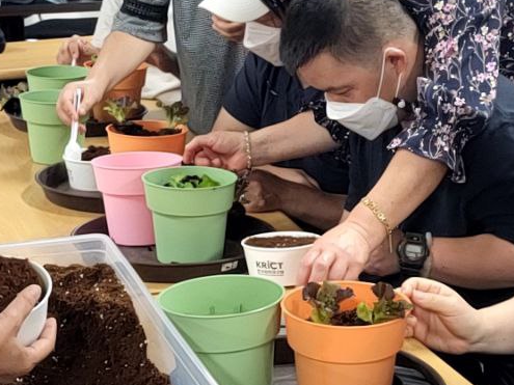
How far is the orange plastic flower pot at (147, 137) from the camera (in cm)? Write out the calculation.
Edge pixels: (107, 136), (187, 138)
True size ≈ 15.3 cm
Size in the image = sqrt((187 - 107)^2 + (138 - 136)^2) = 80 px
Focal length ≈ 1080 px
Distance = focal length * true size / size in the image = 1080 * 15.3 / 80 = 206.6 cm
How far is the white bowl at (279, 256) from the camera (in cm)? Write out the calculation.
Edge pixels: (242, 240), (316, 240)
True size ≈ 11.1 cm
Size in the image = 316 - 242 = 74 px
Distance = focal length * true size / size in the image = 1080 * 11.1 / 74 = 162.0 cm
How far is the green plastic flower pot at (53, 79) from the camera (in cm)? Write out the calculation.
Edge pixels: (25, 77), (86, 75)
True size ≈ 15.5 cm
Size in the image = sqrt((86 - 25)^2 + (77 - 75)^2) = 61 px
Distance = focal length * true size / size in the image = 1080 * 15.5 / 61 = 274.4 cm
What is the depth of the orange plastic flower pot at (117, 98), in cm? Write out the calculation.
Edge pixels: (90, 116), (147, 68)
True size ≈ 18.7 cm
Size in the image = sqrt((147 - 90)^2 + (116 - 68)^2) = 75 px
Distance = focal length * true size / size in the image = 1080 * 18.7 / 75 = 269.3 cm
